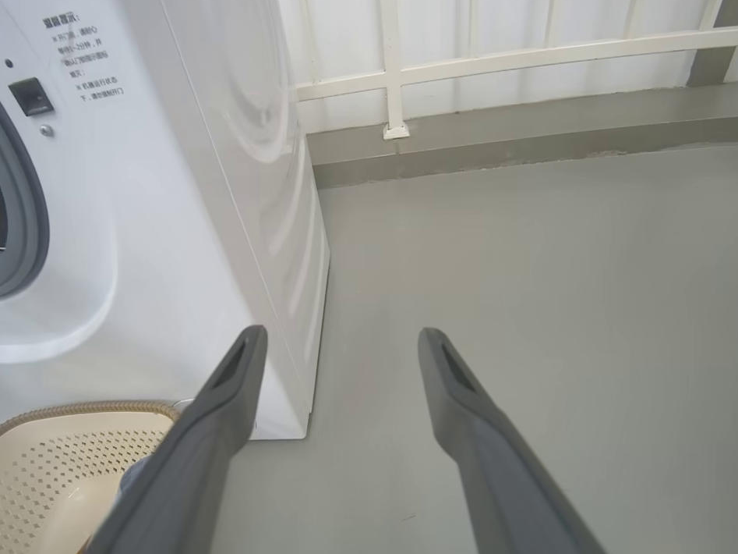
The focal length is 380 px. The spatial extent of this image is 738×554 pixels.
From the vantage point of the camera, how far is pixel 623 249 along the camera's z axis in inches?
28.49

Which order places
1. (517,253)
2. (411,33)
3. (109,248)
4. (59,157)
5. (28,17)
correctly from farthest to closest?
(411,33), (517,253), (109,248), (59,157), (28,17)

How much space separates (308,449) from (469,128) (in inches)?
36.97

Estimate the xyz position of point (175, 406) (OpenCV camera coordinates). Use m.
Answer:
(-0.227, 0.153, 0.430)

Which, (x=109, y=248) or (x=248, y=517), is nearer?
(x=109, y=248)

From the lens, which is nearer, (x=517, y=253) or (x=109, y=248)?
(x=109, y=248)

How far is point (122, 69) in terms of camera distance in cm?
20.4

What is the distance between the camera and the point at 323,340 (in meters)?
0.637

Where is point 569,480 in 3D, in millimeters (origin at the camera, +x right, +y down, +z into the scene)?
(219, 223, 438)

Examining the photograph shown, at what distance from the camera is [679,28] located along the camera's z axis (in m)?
0.942

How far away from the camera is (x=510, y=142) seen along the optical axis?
100.3 cm

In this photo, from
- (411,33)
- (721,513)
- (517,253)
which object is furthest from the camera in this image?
(411,33)

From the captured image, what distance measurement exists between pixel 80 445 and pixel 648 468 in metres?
0.676

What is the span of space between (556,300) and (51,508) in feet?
2.589

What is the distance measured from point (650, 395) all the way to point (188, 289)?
555mm

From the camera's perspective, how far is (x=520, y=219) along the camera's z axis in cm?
83.7

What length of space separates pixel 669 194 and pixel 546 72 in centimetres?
49.9

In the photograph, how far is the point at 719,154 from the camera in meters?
0.928

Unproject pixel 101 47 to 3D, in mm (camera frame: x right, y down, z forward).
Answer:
(-150, -130, 196)

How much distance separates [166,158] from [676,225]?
871 millimetres

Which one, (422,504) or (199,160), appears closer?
(199,160)

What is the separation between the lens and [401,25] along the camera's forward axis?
3.169ft

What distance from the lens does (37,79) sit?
8.57 inches
